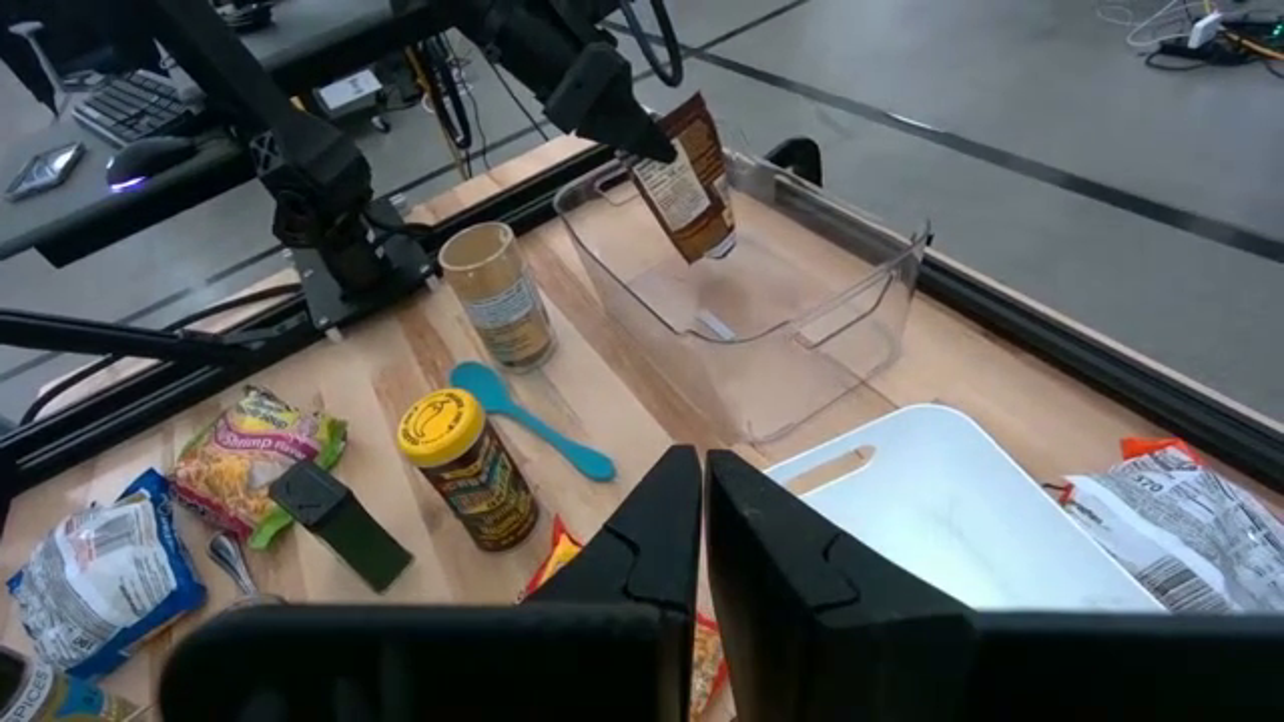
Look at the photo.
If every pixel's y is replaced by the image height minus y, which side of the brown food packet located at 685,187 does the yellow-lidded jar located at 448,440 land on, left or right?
left
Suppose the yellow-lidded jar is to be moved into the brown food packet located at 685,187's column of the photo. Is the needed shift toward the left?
no
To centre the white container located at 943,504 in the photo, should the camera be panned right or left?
right
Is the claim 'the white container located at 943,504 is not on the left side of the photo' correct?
yes
